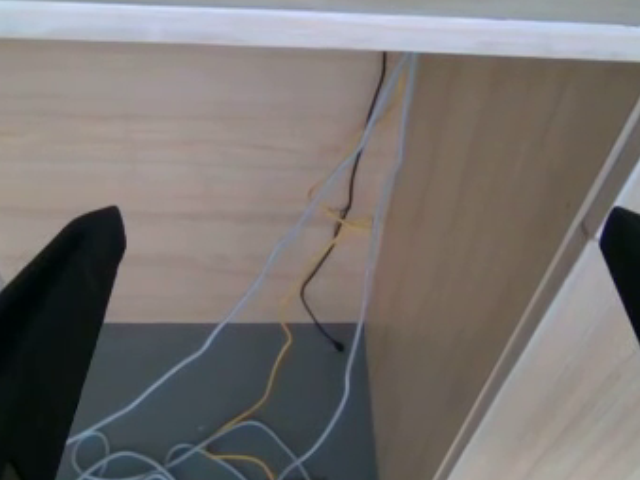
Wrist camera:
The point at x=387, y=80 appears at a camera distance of 86.3 centimetres.
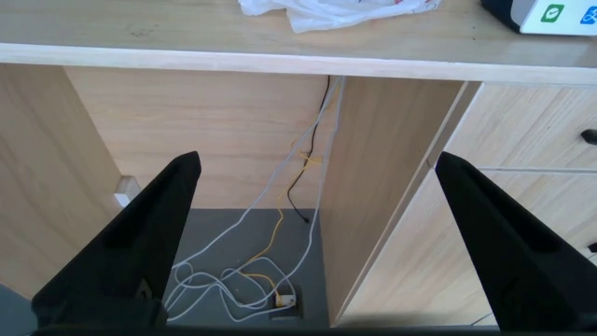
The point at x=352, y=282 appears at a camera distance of 76.5 centimetres.
